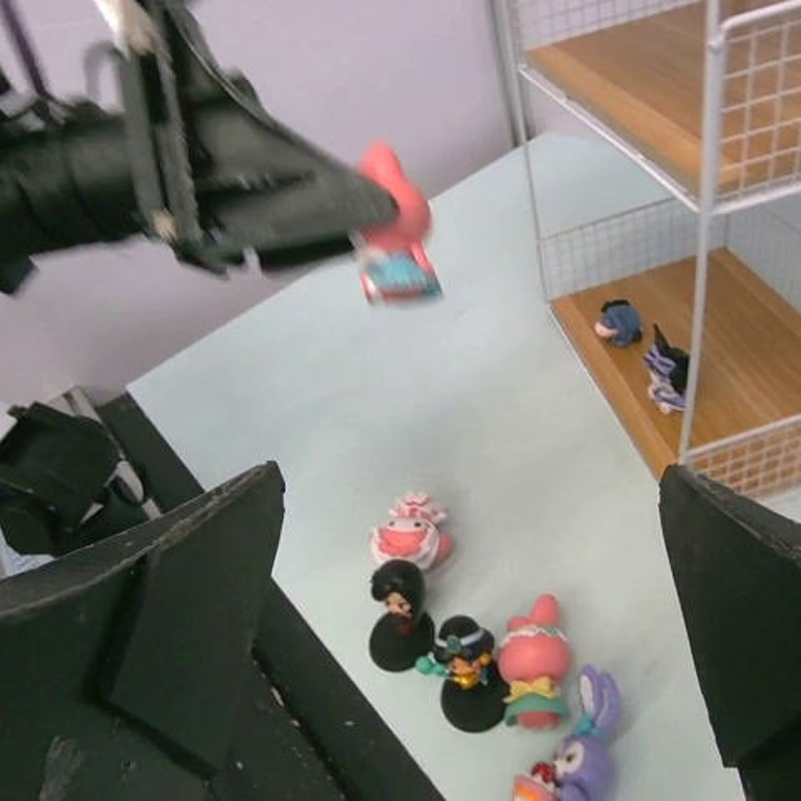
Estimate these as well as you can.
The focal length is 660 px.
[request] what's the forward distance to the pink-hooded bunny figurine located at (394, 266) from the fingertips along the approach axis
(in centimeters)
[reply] 14.2 cm.
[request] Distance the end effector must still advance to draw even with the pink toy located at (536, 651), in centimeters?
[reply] 4.6 cm.
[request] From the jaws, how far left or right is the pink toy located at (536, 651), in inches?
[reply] Right: 1.5 in.
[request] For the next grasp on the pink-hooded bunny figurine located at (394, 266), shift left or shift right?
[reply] Left.
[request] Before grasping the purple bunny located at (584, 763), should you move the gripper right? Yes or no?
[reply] Yes.
